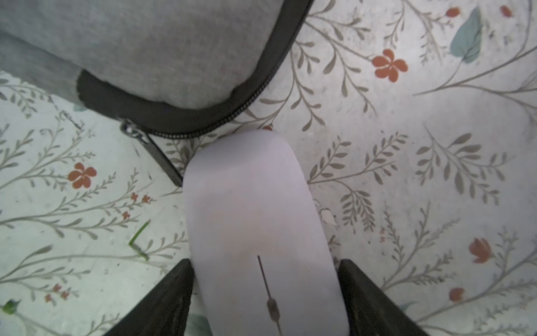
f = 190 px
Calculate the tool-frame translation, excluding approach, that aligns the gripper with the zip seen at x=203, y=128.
Left: 2.6 centimeters / up: 6.6 centimeters
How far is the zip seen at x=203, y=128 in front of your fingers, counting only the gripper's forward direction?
Around 1.2 centimeters
